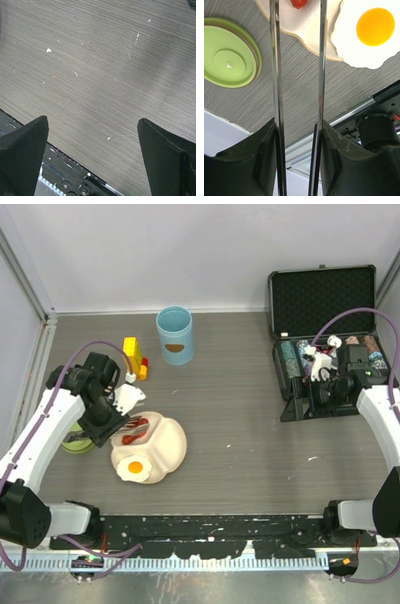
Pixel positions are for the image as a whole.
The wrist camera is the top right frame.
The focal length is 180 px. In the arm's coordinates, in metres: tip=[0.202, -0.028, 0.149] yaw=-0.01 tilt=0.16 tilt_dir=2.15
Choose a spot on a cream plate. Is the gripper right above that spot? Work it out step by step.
Cream plate: at (307, 34)
Spot straight below the gripper: (308, 46)
Error right in the picture ≈ 0.002 m
Error up in the picture ≈ 0.032 m
Picture right, in the arm's axes = (cos(yaw), sin(yaw)) = (cos(-0.01), sin(-0.01)) = (1.000, -0.010)
Picture up, in the arm's axes = (-sin(yaw), cos(yaw)) = (0.010, 1.000)
Move = error right * picture right + error up * picture up = 0.002 * (1.000, -0.010) + 0.032 * (0.010, 1.000) = (0.002, 0.032) m
New position = tip + move = (0.202, -0.028) + (0.002, 0.032) = (0.204, 0.004) m
Length of the move = sqrt(0.002^2 + 0.032^2) = 0.032 m
Lined up (within 0.02 m)? 0.032 >= 0.02, so no
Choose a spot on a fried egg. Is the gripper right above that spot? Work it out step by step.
Fried egg: at (374, 28)
Spot straight below the gripper: (308, 46)
Error right in the picture ≈ 0.075 m
Error up in the picture ≈ 0.043 m
Picture right, in the arm's axes = (cos(yaw), sin(yaw)) = (cos(-0.01), sin(-0.01)) = (1.000, -0.010)
Picture up, in the arm's axes = (-sin(yaw), cos(yaw)) = (0.010, 1.000)
Move = error right * picture right + error up * picture up = 0.075 * (1.000, -0.010) + 0.043 * (0.010, 1.000) = (0.075, 0.042) m
New position = tip + move = (0.202, -0.028) + (0.075, 0.042) = (0.277, 0.014) m
Length of the move = sqrt(0.075^2 + 0.042^2) = 0.086 m
Lined up (within 0.02 m)? 0.086 >= 0.02, so no
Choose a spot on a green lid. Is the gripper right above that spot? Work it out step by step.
Green lid: at (222, 51)
Spot straight below the gripper: (308, 46)
Error right in the picture ≈ -0.122 m
Error up in the picture ≈ -0.006 m
Picture right, in the arm's axes = (cos(yaw), sin(yaw)) = (cos(-0.01), sin(-0.01)) = (1.000, -0.010)
Picture up, in the arm's axes = (-sin(yaw), cos(yaw)) = (0.010, 1.000)
Move = error right * picture right + error up * picture up = -0.122 * (1.000, -0.010) + (-0.006) * (0.010, 1.000) = (-0.122, -0.005) m
New position = tip + move = (0.202, -0.028) + (-0.122, -0.005) = (0.080, -0.033) m
Length of the move = sqrt((-0.122)^2 + (-0.005)^2) = 0.122 m
Lined up (within 0.02 m)? 0.122 >= 0.02, so no
